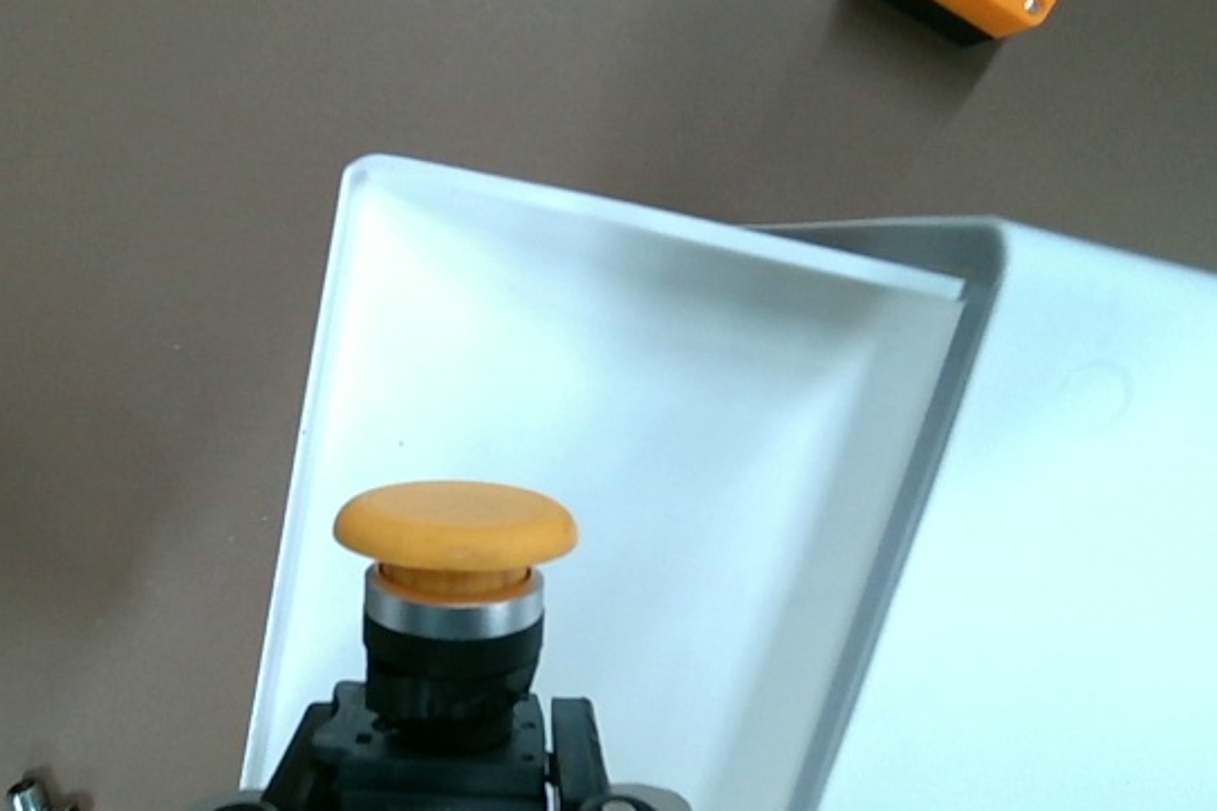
* **the yellow button at (447,538) long side:** 0.04 metres
